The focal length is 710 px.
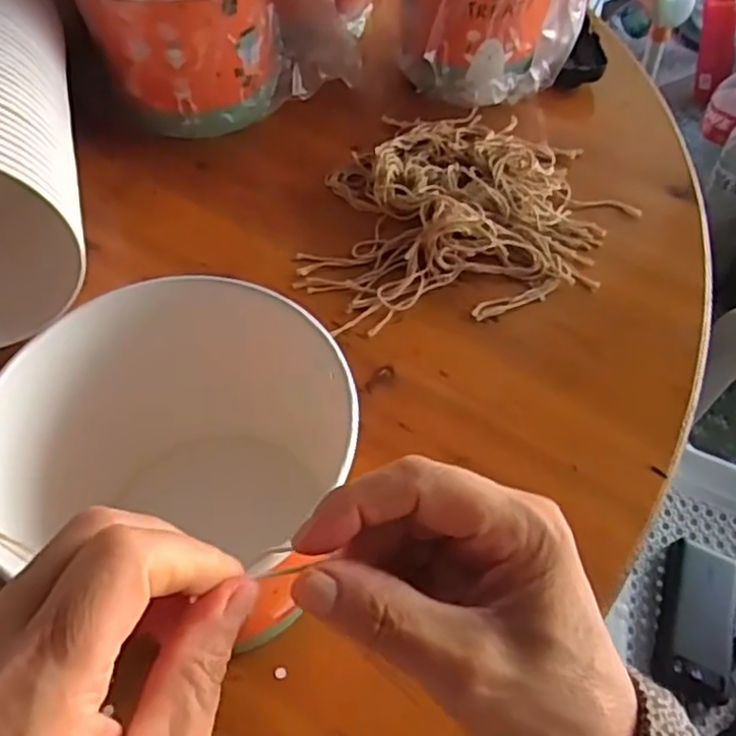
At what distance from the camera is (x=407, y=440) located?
454 millimetres

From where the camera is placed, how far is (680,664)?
2.316 feet

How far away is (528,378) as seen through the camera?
48.0 cm

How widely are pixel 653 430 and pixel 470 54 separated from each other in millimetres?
373

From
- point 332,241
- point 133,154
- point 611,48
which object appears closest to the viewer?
point 332,241

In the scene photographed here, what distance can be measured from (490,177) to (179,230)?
25.2 cm

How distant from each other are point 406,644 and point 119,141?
0.563m

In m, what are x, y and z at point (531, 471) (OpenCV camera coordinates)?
(0.102, 0.064, 0.441)

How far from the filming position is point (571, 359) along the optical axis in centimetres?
48.8

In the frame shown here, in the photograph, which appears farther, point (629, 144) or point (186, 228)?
point (629, 144)

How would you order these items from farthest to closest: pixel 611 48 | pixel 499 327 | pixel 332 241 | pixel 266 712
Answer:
pixel 611 48 > pixel 332 241 > pixel 499 327 > pixel 266 712

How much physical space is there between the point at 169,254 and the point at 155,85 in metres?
0.149

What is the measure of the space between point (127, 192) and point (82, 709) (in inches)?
19.86

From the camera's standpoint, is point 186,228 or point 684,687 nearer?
point 186,228

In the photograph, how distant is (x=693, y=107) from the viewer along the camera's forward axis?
1807 millimetres

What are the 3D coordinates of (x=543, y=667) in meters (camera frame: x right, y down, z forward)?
(0.049, 0.084, 0.198)

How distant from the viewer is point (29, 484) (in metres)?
0.338

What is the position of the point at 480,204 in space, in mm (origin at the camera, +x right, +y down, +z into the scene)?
(86, -125, 546)

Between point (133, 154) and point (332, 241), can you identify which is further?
point (133, 154)

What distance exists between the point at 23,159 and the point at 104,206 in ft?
0.446

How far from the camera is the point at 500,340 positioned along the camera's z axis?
0.501 m

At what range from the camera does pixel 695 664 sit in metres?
0.710

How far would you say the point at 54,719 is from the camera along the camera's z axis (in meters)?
0.150
